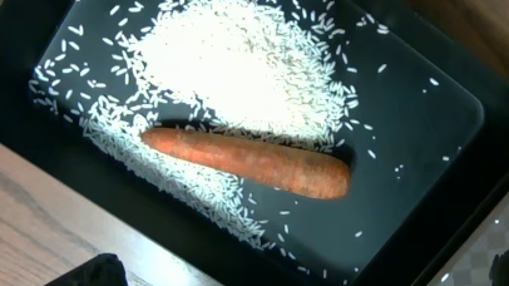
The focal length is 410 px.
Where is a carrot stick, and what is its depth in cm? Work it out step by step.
Position in the image: (307, 173)
Opposite edges: (144, 141), (348, 182)
Size in the image = sqrt((348 - 144)^2 + (182 - 141)^2) = 208 px
Real size ≈ 12.7 cm
Distance = focal length * real size / size in the image = 410 * 12.7 / 208 = 25.0 cm
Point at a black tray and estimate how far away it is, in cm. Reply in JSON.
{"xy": [416, 208], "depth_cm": 26.8}
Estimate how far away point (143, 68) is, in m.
0.249
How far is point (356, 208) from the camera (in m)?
0.269
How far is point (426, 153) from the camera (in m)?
0.262
